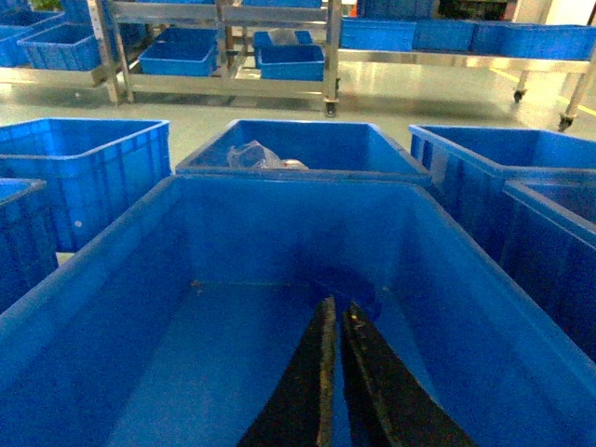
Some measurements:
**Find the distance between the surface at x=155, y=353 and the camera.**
40.4 centimeters or so.

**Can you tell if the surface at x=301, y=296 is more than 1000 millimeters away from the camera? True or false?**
false

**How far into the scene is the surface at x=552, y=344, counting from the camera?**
Close to 20.6 centimeters.

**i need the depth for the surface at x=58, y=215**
Approximately 57.6 centimeters.

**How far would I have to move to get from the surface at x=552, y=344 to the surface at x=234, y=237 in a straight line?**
I get 38.0 centimeters.

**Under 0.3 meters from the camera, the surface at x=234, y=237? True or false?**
false

